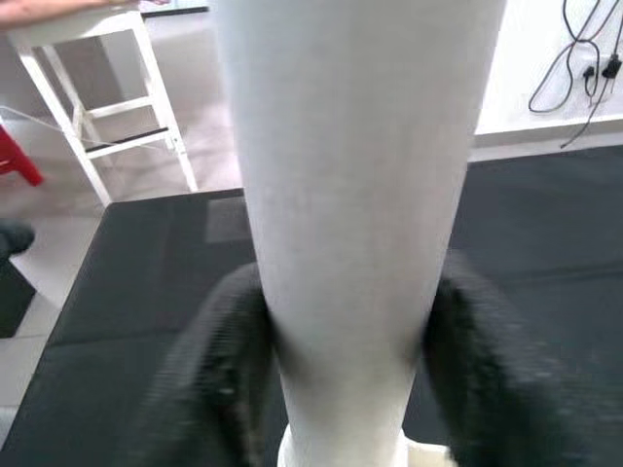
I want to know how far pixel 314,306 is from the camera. Maybe 6.5 centimetres.
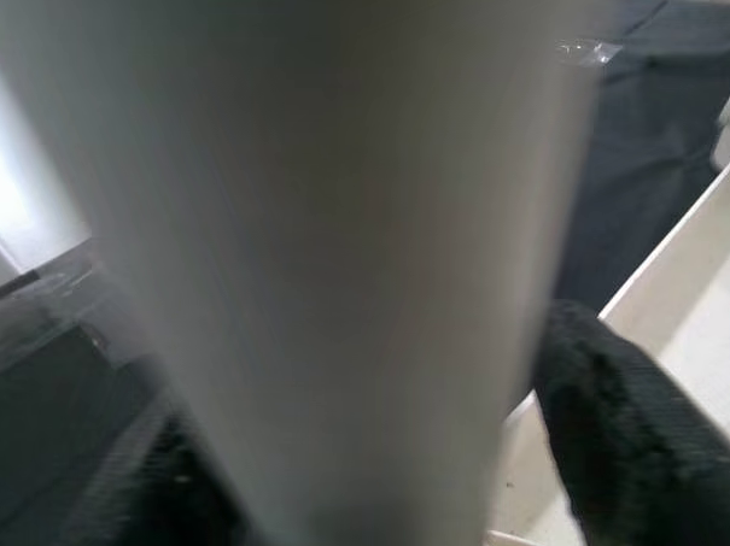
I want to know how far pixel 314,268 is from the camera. Maybe 4.4 centimetres.
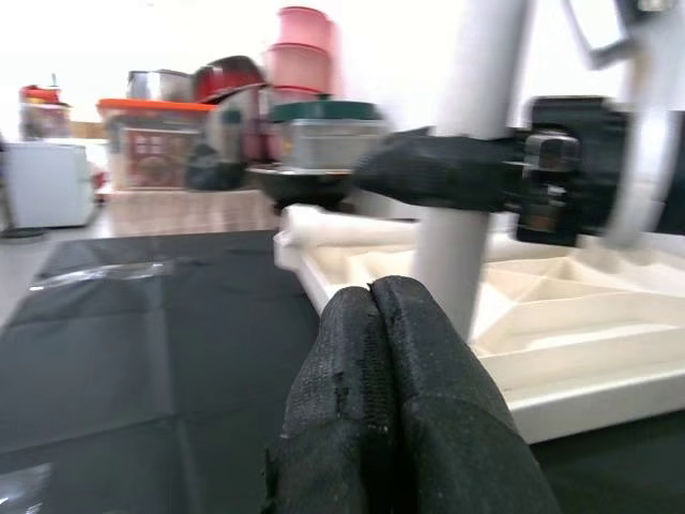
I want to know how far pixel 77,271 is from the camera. Maybe 54.7 centimetres.
